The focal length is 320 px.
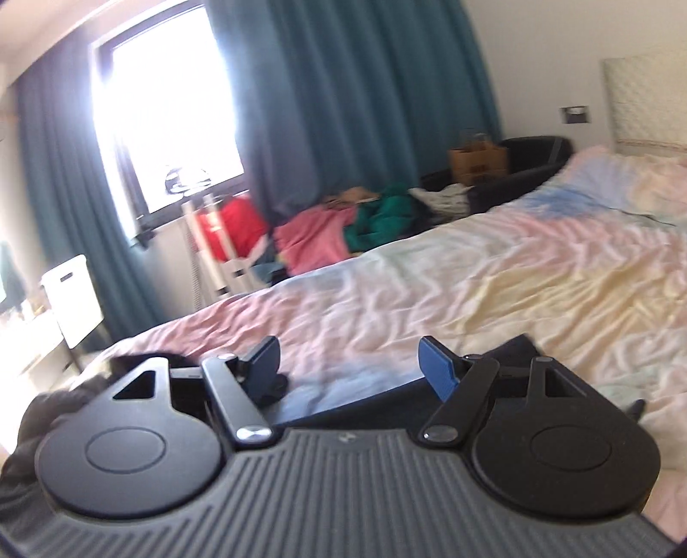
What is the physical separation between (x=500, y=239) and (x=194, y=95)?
6.092 ft

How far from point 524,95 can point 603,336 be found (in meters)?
1.76

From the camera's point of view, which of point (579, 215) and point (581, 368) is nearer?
point (581, 368)

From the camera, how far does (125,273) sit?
1560 millimetres

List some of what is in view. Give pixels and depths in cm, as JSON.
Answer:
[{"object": "black shorts", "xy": [369, 406], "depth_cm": 33.0}, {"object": "pastel bedsheet", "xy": [494, 279], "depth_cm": 51.4}]

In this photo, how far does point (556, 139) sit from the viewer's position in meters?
1.37

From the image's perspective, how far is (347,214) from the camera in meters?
1.47

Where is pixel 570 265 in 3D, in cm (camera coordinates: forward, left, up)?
(47.1, -39.5, 0.8)

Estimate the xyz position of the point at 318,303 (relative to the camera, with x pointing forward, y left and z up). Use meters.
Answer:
(0.618, 0.061, -0.067)

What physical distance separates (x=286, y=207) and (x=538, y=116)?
1.53 m

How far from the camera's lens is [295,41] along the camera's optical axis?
4.748 feet

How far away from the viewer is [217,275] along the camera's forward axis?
4.093 feet

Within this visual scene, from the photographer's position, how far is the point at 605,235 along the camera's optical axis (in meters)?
0.51

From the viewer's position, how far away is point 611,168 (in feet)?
2.17

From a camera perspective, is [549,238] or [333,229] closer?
[549,238]

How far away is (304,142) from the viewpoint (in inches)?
61.54

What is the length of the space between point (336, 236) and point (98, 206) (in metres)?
1.49

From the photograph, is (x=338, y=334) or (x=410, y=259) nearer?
(x=338, y=334)
